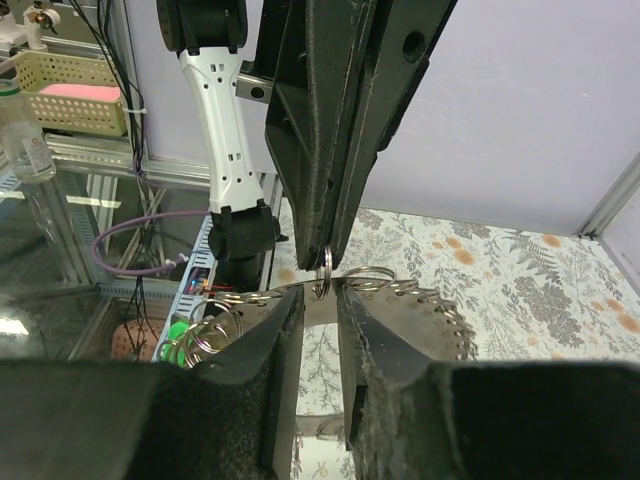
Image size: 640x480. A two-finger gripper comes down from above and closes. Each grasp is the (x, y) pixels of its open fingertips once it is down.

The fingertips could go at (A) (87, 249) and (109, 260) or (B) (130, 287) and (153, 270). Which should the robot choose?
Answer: A

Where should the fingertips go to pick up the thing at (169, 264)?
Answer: [[86, 262], [108, 258]]

